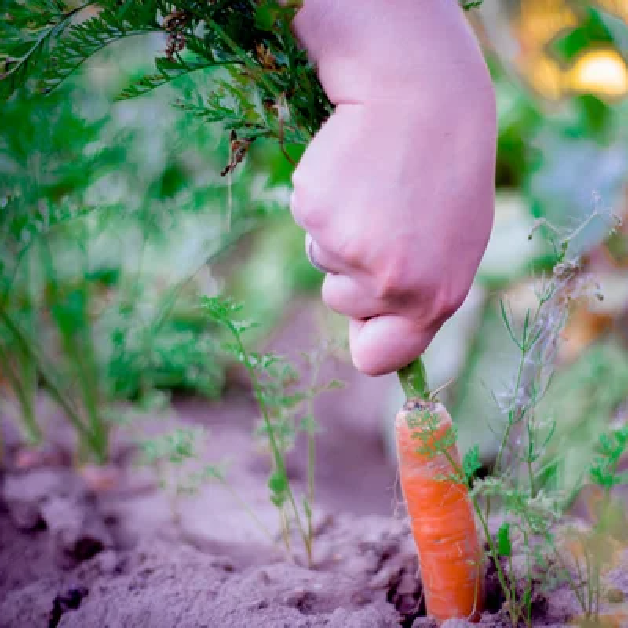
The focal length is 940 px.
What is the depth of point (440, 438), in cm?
33.5
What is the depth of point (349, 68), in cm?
31.1
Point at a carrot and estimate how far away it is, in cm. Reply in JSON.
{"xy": [437, 504], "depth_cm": 34.9}
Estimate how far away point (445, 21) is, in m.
0.316
